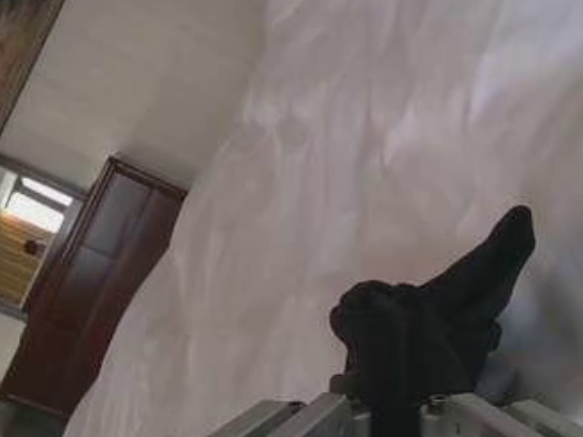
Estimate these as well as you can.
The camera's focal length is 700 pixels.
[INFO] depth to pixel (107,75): 11.4 ft
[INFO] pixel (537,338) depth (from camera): 0.8 ft
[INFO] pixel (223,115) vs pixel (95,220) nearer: Pixel (95,220)
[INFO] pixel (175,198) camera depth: 10.3 ft
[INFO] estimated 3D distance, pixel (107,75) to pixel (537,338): 11.4 ft
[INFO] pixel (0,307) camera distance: 11.3 ft
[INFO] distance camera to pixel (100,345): 10.4 ft
